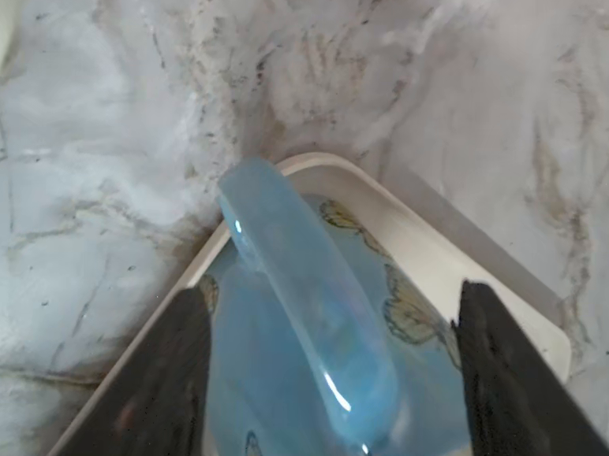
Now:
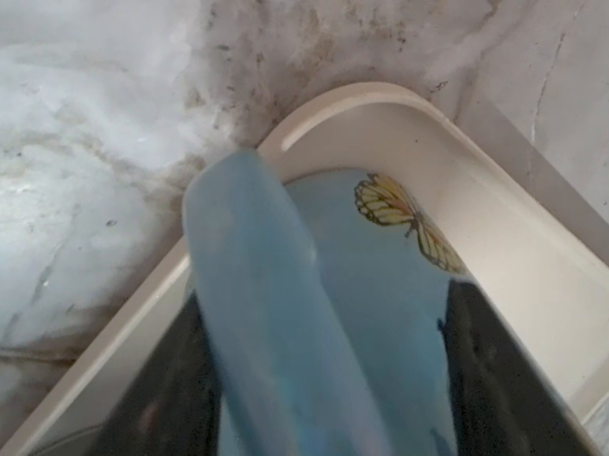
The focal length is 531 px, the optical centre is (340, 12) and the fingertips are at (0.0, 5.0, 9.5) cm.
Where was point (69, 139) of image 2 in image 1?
[106, 205]
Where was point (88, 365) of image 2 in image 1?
[107, 381]
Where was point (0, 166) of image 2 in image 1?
[60, 226]
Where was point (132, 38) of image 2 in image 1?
[151, 131]
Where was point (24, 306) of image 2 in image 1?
[67, 337]
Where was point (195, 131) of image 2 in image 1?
[191, 195]
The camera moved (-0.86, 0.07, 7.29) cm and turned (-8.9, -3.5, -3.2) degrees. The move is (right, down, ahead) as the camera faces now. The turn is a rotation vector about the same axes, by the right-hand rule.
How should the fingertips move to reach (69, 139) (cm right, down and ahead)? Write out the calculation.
In image 1: (106, 205)
Lens distortion: small
Without the rotation = (106, 205) rotated by (8.9, 3.5, 3.2) degrees = (145, 101)
Disparity in x = 145 - 69 = 76 px
Pixels from centre = 145 - 340 = -195 px
Depth = (focal length * move right - pixels from centre * move ahead) / disparity = (531 * (-0.86) - (-195) * 7.29) / 76 = (-456.66 - (-1421.55)) / 76 = 964.89 / 76 = 12.7 cm
Right of the camera: about -6.5 cm
Down from the camera: about 2.8 cm
From the fingertips = (right, down, depth) - fingertips = (-6.5, 2.8, 12.7) - (0.0, 5.0, 9.5) = (-6.5, -2.2, 3.2) cm
Between the fingers? no
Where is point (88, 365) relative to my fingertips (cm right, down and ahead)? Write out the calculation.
In image 1: (107, 381)
Lens distortion: small
Without the rotation = (107, 381) rotated by (8.9, 3.5, 3.2) degrees = (147, 252)
Disparity in y = 252 - 365 = -113 px
Pixels from centre = 252 - 12 = 240 px
Depth = (focal length * move down - pixels from centre * move ahead) / disparity = (531 * 0.07 - 240 * 7.29) / (-113) = (37.17 - 1749.6) / (-113) = -1712.43 / (-113) = 15.2 cm
Right of the camera: about -7.2 cm
Down from the camera: about 9.5 cm
From the fingertips = (right, down, depth) - fingertips = (-7.2, 9.5, 15.2) - (0.0, 5.0, 9.5) = (-7.2, 4.5, 5.7) cm
Between the fingers? no
